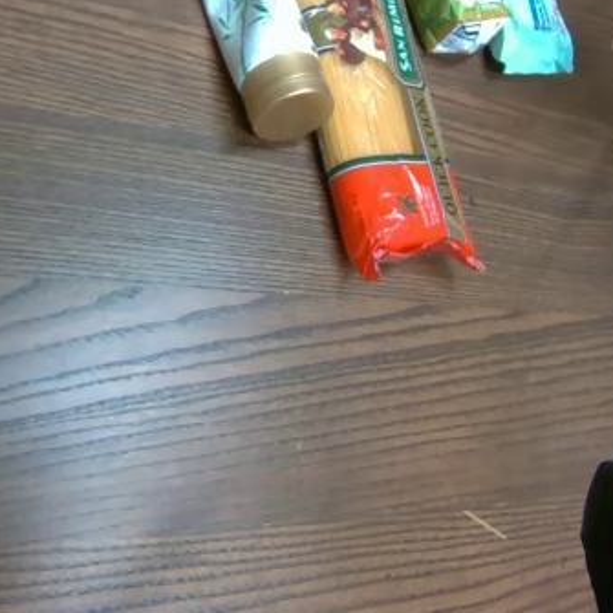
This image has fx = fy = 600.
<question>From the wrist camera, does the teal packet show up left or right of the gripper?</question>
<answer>Right.</answer>
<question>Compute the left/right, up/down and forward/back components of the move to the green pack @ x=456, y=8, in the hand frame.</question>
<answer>Right: 12.7 cm; up: 6.5 cm; forward: 36.0 cm.</answer>
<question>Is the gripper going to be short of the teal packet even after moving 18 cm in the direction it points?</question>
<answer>Yes.</answer>
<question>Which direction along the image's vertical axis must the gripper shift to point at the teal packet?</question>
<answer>Up.</answer>
